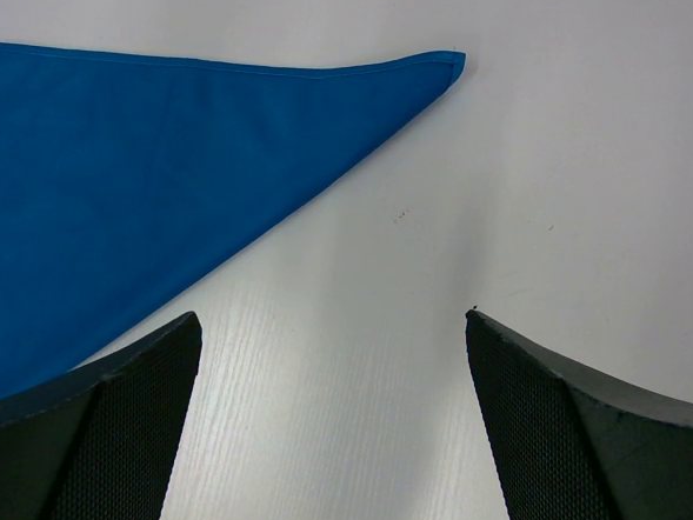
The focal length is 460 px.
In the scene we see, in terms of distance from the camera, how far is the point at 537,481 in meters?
0.098

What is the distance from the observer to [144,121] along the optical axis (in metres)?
0.378

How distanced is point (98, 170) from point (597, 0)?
0.416 metres

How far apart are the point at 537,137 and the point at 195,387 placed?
313mm

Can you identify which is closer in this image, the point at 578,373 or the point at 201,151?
the point at 578,373

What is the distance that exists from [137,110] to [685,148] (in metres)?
0.421

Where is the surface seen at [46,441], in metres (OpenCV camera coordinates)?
(-0.046, 0.028, 0.069)

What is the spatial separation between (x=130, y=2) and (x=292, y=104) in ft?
0.616

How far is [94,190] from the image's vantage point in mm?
375

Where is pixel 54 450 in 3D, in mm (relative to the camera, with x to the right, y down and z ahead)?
(-46, 30, 71)

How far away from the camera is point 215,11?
1.267 ft

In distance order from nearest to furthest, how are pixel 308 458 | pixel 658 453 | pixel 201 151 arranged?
pixel 658 453
pixel 308 458
pixel 201 151

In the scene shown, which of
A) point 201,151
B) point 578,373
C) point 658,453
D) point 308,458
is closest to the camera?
point 658,453

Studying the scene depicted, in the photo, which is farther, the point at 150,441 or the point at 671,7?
the point at 671,7

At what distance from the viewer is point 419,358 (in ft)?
1.067

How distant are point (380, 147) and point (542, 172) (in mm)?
119

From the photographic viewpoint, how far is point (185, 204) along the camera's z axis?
0.361 metres

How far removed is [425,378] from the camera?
0.323m

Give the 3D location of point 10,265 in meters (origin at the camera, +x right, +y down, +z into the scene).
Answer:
(-0.281, 0.004, 0.375)

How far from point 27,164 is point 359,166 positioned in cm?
28.8

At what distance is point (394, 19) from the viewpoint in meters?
0.364

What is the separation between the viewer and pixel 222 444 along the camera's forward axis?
33.4 cm

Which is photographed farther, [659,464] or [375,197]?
[375,197]
